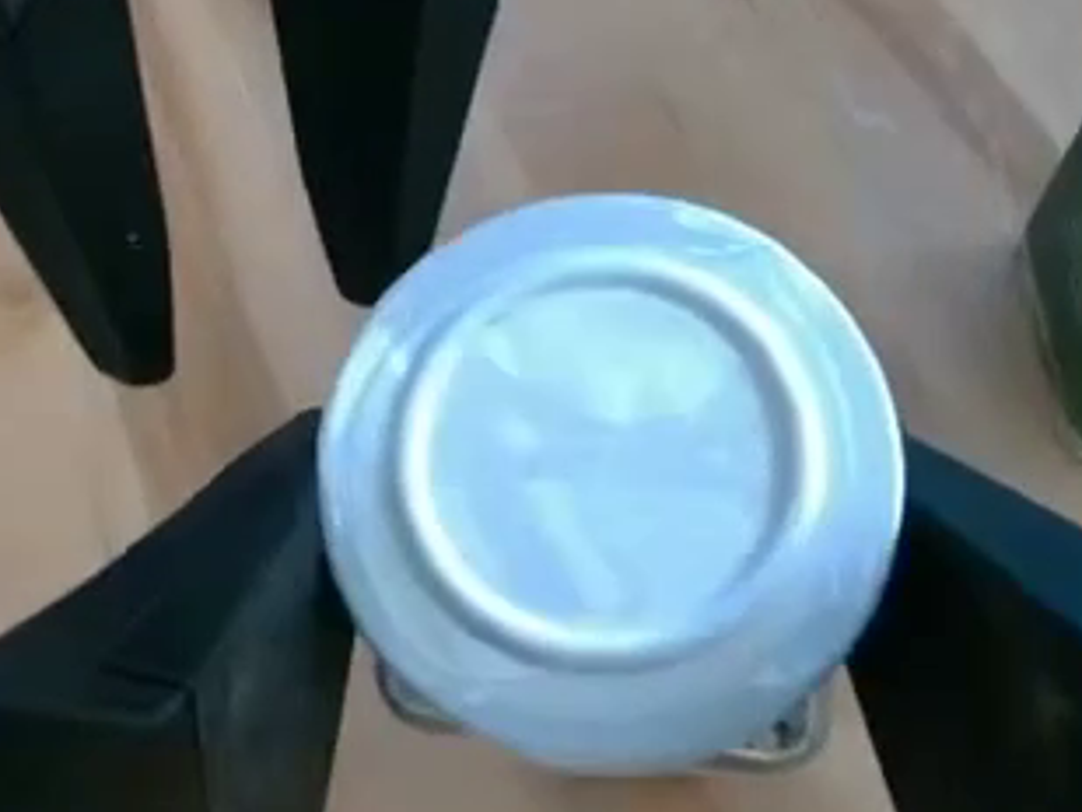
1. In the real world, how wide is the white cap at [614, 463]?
4.3 cm
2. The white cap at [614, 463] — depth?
8.3 cm
